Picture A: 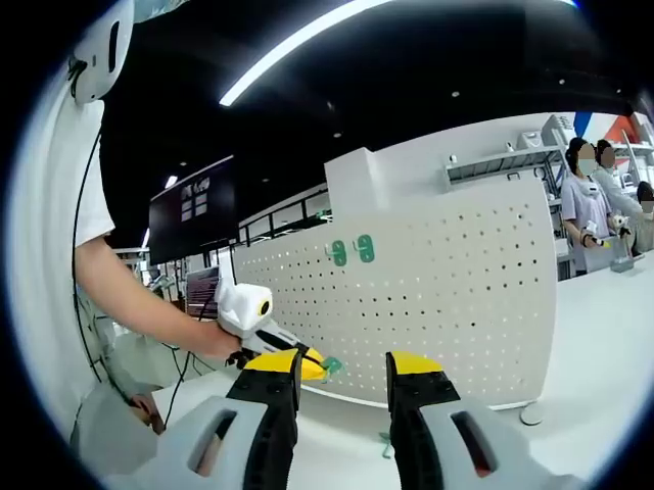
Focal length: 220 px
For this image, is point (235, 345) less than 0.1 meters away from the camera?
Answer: No
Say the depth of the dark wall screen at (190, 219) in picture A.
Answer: 0.732 meters
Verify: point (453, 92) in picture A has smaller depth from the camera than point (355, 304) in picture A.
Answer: No
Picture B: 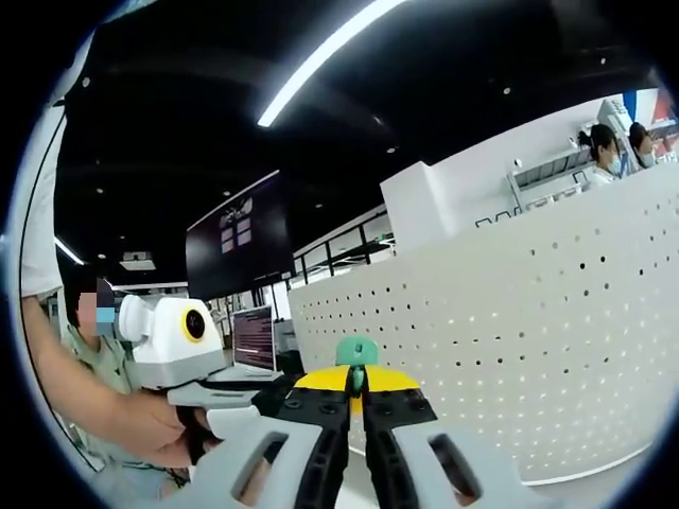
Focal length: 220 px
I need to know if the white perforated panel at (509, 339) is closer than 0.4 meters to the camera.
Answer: Yes
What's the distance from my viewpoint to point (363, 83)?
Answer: 1.616 meters
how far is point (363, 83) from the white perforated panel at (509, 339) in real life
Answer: 2.259 meters
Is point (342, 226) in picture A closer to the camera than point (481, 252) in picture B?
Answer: No
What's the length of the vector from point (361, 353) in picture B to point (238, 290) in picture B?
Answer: 0.684 meters
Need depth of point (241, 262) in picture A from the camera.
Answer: 0.549 meters
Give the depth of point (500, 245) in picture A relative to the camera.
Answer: 0.237 meters
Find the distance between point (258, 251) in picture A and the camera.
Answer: 0.504 meters
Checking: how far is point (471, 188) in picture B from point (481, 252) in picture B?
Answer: 2.703 meters
